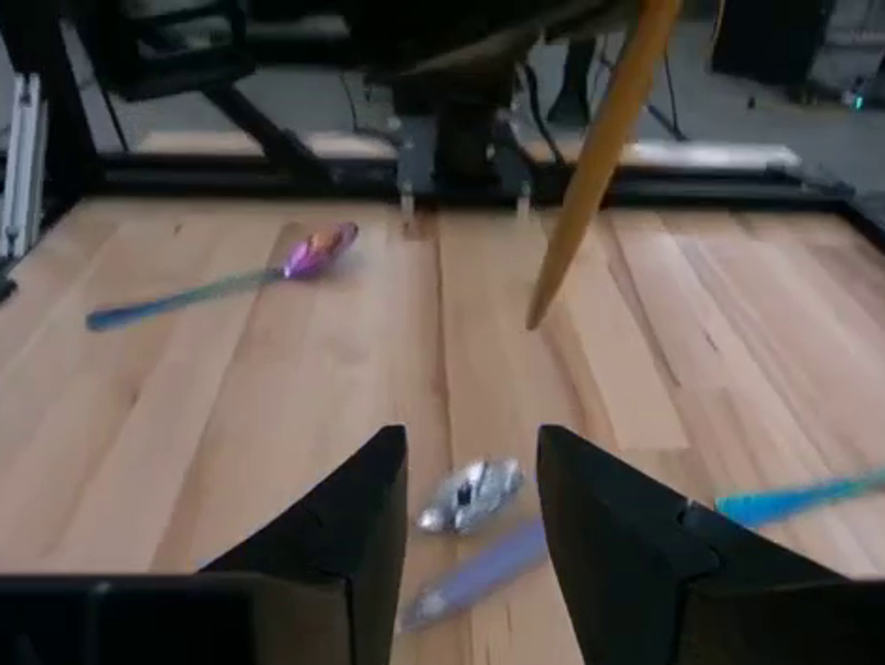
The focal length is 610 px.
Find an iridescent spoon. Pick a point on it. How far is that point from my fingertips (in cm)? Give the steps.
Where the fingertips would meet: at (482, 446), depth ≈ 10.9 cm
Iridescent spoon: at (317, 253), depth ≈ 47.4 cm
Forward = object depth - fingertip depth = 47.4 - 10.9 = 36.5 cm
Right of the fingertips ≈ -9.3 cm
Down from the fingertips ≈ -8.8 cm
Total distance = sqrt(forward^2 + right^2 + down^2) = sqrt(36.5^2 + (-9.3)^2 + (-8.8)^2) = 38.7 cm
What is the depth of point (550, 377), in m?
0.39
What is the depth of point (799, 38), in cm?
375.1
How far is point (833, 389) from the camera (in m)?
0.39
